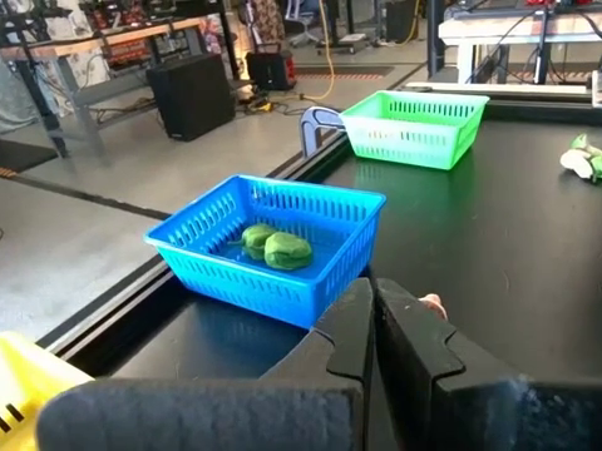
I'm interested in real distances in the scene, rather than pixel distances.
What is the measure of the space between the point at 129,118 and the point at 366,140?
3.994 metres

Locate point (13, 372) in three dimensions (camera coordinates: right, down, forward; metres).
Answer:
(-0.163, 0.084, 0.244)

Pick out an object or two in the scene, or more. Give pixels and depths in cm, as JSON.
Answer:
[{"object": "blue basket", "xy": [270, 251], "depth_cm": 32.7}]

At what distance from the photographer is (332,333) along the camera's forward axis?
7.1 centimetres

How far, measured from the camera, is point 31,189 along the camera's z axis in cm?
305.4

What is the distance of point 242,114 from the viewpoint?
388.4 centimetres

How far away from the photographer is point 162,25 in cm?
349.7

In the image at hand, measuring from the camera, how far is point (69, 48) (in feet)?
9.996

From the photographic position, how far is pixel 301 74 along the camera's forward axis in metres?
4.874

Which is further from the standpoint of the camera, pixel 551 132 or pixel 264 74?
pixel 264 74

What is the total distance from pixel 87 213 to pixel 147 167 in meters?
0.662

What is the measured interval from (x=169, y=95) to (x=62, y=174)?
1.006 metres

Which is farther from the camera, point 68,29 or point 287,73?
point 287,73

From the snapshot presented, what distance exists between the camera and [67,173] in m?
3.232

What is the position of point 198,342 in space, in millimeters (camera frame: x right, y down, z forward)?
(-70, 81, 287)

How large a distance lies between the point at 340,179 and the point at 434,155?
11.0 cm

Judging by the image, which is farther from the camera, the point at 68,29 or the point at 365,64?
the point at 365,64

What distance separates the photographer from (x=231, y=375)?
0.258 meters
